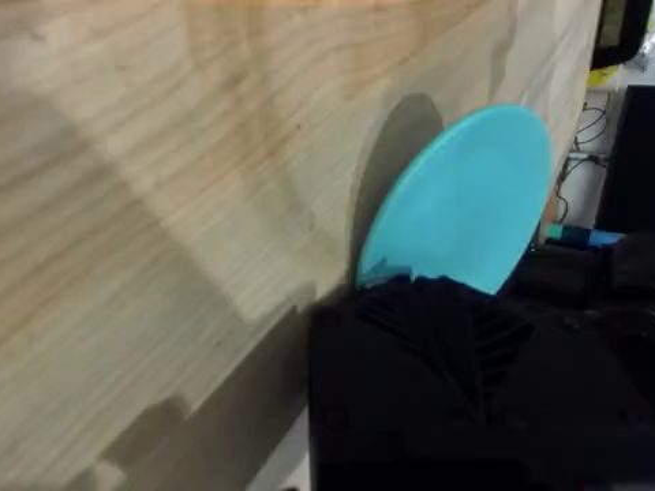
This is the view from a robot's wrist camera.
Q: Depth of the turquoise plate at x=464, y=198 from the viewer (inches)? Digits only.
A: 7.9
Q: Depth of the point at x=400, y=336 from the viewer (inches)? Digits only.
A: 6.4
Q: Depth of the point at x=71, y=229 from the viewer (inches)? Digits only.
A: 3.3
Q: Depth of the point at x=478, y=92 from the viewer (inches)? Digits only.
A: 11.4
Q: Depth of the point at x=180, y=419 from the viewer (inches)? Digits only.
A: 4.6
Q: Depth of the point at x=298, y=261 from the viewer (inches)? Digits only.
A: 6.0
